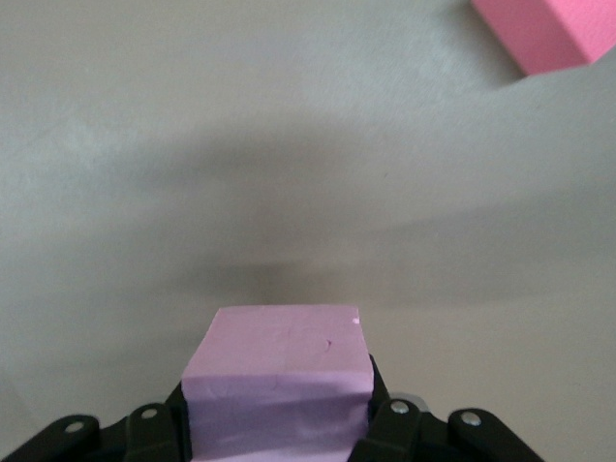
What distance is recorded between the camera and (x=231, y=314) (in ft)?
0.545

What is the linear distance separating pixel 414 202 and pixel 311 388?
16.5 centimetres

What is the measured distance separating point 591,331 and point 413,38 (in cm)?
24.5

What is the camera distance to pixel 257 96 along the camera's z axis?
239 millimetres

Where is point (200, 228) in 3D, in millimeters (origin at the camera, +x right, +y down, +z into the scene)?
(-77, -2, 270)

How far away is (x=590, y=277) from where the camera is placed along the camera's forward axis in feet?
0.852

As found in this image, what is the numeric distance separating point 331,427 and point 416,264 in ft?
0.546

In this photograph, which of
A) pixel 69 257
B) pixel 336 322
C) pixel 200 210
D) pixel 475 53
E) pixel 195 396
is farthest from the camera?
pixel 69 257

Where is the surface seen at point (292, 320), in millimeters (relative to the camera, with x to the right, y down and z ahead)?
(-6, 38, 159)

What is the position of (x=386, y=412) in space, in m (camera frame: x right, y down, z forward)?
(0.023, 0.054, 0.110)

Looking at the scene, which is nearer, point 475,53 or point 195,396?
point 195,396

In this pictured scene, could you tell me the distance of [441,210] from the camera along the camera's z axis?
0.253 m

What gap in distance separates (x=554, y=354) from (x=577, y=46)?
222 mm

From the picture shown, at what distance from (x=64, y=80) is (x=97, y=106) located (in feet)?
0.083

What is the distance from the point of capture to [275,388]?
4.74 inches

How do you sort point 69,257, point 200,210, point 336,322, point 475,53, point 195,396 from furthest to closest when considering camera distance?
point 69,257 > point 200,210 > point 475,53 > point 336,322 > point 195,396

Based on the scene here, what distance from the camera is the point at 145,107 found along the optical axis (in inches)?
9.69

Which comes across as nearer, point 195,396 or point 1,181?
point 195,396

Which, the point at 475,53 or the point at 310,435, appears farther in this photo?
the point at 475,53

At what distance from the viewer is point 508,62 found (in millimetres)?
221

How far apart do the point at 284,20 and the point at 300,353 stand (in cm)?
19.3

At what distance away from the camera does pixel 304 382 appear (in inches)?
4.76

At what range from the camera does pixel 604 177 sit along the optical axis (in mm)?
238
